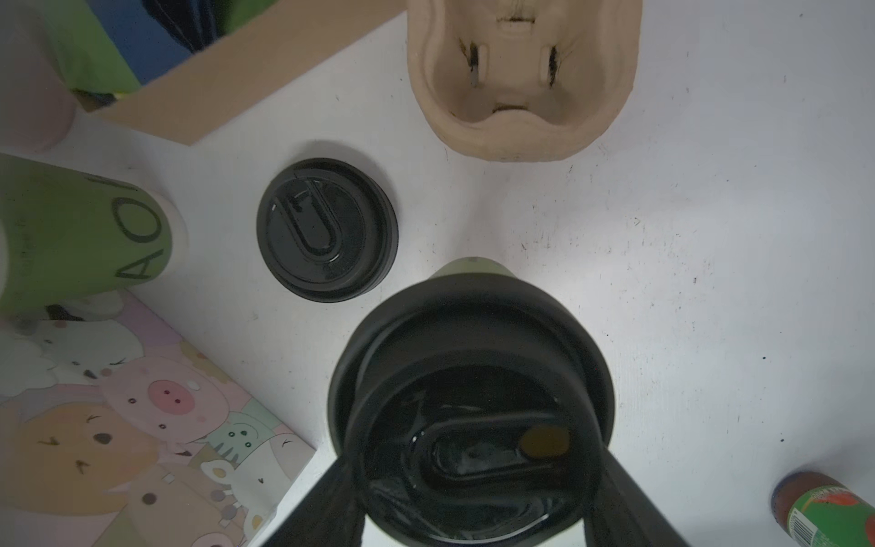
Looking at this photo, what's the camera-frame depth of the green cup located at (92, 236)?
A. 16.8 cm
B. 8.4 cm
A
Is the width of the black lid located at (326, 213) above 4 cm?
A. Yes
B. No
A
